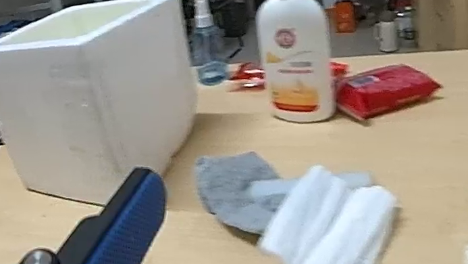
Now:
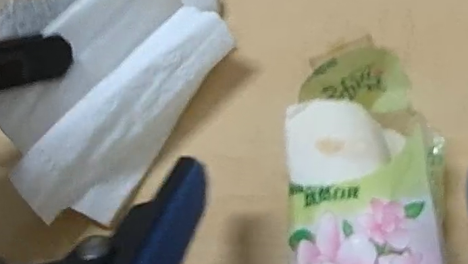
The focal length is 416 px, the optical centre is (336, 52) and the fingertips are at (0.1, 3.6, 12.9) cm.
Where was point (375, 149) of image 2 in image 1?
out of view
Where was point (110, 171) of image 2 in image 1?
out of view
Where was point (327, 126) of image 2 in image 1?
out of view
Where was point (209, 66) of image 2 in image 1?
[389, 224]
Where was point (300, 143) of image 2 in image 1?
out of view
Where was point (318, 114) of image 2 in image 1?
out of view
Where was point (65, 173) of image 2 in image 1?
out of view
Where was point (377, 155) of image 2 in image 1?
out of view
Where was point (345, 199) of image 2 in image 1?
out of view
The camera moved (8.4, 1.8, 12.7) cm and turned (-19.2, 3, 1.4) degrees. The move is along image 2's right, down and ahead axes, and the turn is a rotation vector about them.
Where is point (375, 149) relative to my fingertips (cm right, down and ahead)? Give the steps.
Same point in image 1: out of view, so can't triangulate
Depth by eye: about 11.5 cm
Right of the camera = (x - centre x) * depth / focal length = (375 - 336) * 11.5 / 416 = 1.1 cm
Down from the camera = (y - centre y) * depth / focal length = (149 - 52) * 11.5 / 416 = 2.7 cm
From the fingertips = (right, down, depth) - fingertips = (1.1, 2.7, 11.5) - (0.1, 3.6, 12.9) = (1.0, -0.9, -1.4) cm
If I closed now, would that point be between the fingertips? maybe
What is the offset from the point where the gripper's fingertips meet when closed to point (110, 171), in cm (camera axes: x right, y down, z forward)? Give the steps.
Same point in image 1: out of view, so can't triangulate
Depth by eye: about 14.1 cm
Right of the camera: about -8.9 cm
Down from the camera: about 4.7 cm
From the fingertips = (right, down, depth) - fingertips = (-8.9, 4.7, 14.1) - (0.1, 3.6, 12.9) = (-9.0, 1.1, 1.2) cm
If I closed now, would that point be between the fingertips? no
